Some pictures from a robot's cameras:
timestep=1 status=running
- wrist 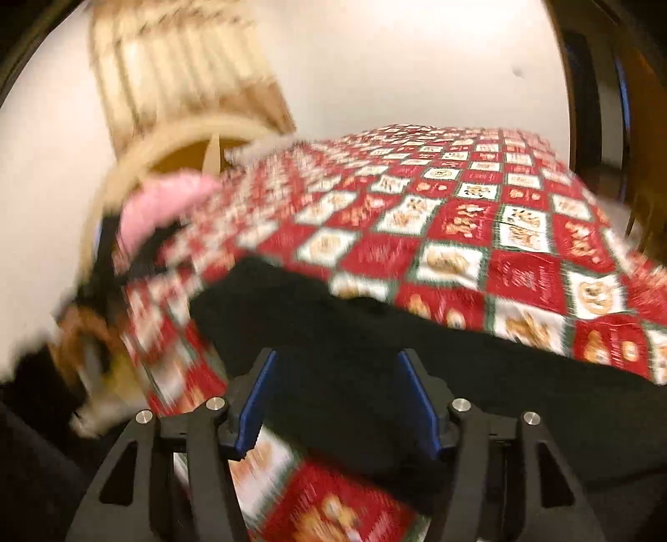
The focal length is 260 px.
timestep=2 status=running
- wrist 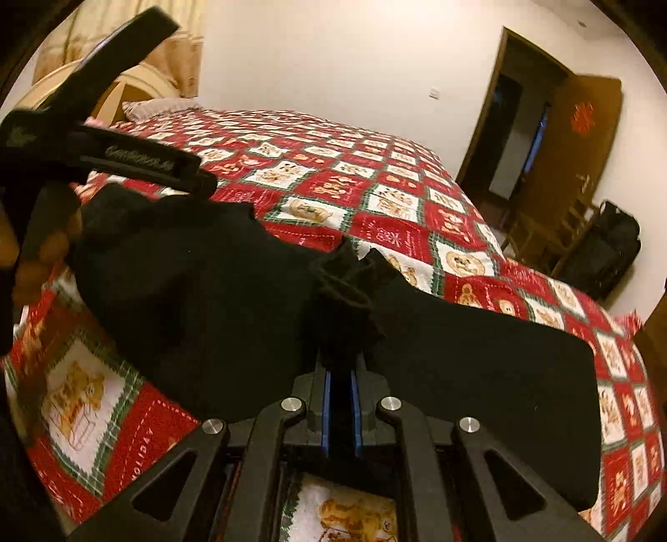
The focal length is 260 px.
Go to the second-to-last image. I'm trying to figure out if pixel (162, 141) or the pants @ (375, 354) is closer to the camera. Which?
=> The pants @ (375, 354) is the nearer one.
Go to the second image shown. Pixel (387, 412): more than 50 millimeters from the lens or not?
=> yes
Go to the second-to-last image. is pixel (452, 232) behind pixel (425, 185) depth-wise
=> no
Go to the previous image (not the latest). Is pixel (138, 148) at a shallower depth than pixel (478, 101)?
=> yes
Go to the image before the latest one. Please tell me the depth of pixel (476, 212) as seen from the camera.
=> Approximately 352 millimeters.
